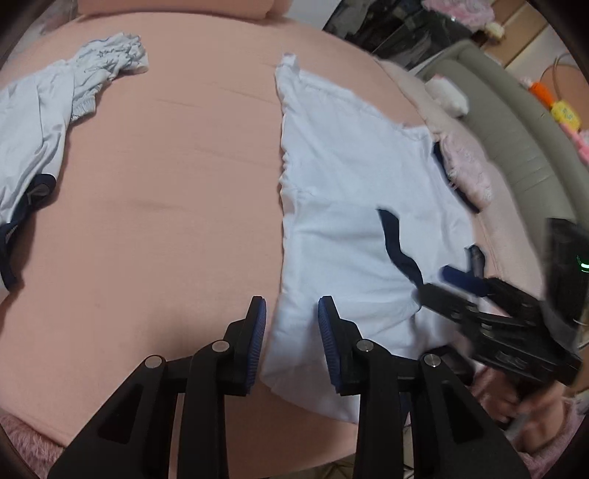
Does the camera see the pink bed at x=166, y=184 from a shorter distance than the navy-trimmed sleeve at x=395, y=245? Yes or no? Yes
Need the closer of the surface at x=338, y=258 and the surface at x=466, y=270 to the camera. The surface at x=338, y=258
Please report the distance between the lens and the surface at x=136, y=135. 140 millimetres
